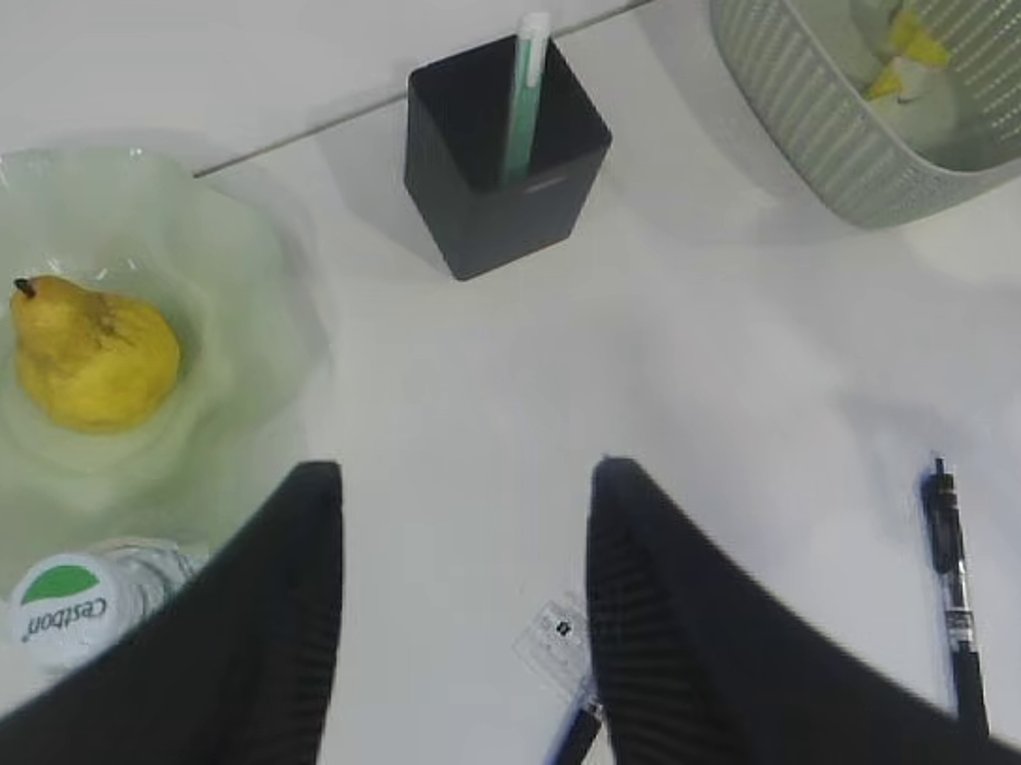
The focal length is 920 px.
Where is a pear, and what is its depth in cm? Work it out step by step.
Position in the image: (96, 352)
Edges: (18, 340), (174, 384)
Apparent span = √((174 − 18)² + (384 − 340)²) = 162 px
Real span ≈ 7.0 cm
Depth = focal length × real span ÷ apparent span = 920 × 7.0 ÷ 162 = 39.8 cm
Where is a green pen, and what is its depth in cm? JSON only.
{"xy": [534, 27], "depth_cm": 44.2}
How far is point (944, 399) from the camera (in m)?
0.501
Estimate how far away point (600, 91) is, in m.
0.564
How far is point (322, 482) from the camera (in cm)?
10.8
